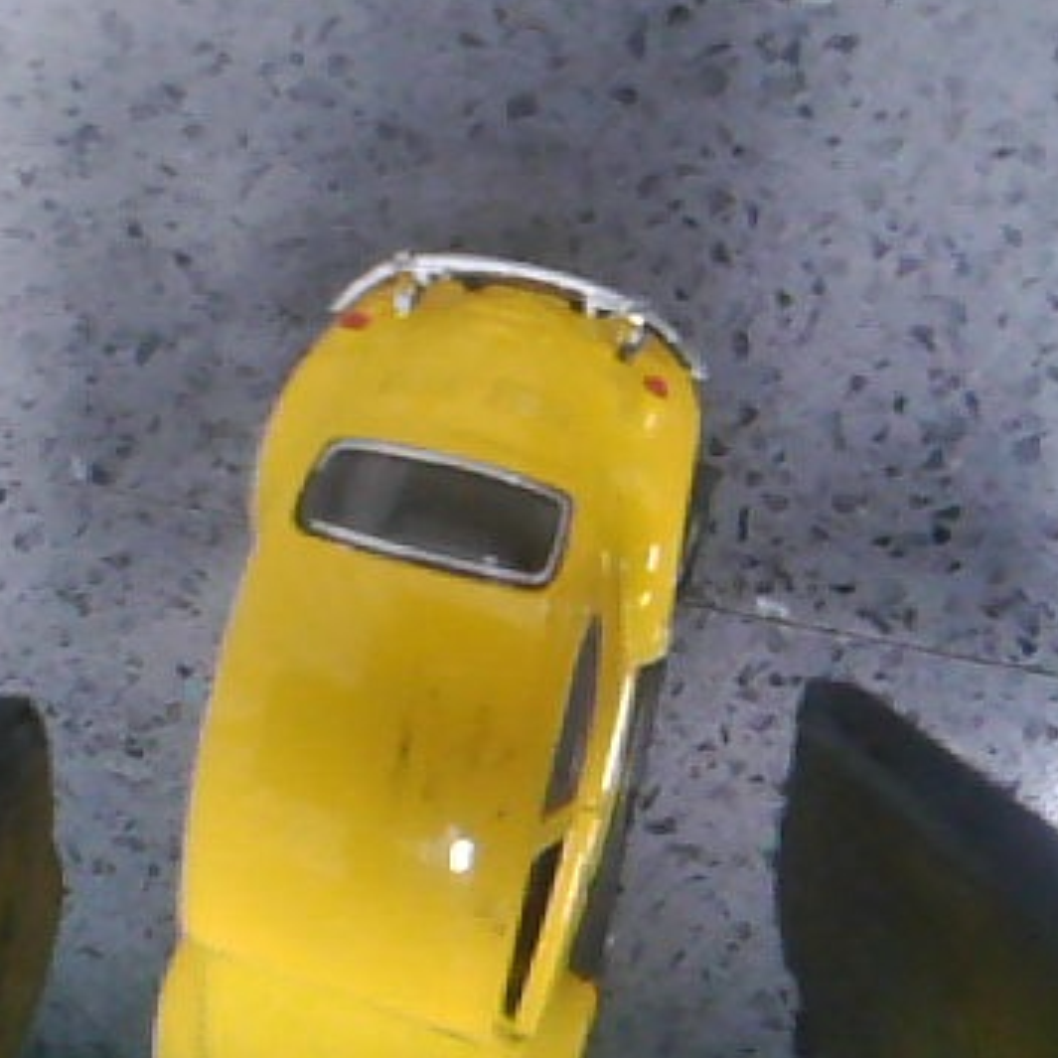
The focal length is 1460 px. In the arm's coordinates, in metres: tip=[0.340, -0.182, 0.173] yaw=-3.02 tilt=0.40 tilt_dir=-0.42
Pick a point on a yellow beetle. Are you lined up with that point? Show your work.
Yellow beetle: at (472, 517)
Where the gripper would land: (452, 802)
Gap right in the picture: about -0.001 m
Gap up in the picture: about 0.024 m
Picture right, in the arm's axes = (cos(yaw), sin(yaw)) = (cos(-3.02), sin(-3.02)) = (-0.993, -0.121)
Picture up, in the arm's axes = (-sin(yaw), cos(yaw)) = (0.121, -0.993)
Move = gap right * picture right + gap up * picture up = -0.001 * (-0.993, -0.121) + 0.024 * (0.121, -0.993) = (0.004, -0.024) m
Target = tip + move = (0.340, -0.182) + (0.004, -0.024) = (0.344, -0.206) m
Distance to move = sqrt(0.004^2 + (-0.024)^2) = 0.024 m
Lined up (within 0.02 m)? 0.024 >= 0.02, so no
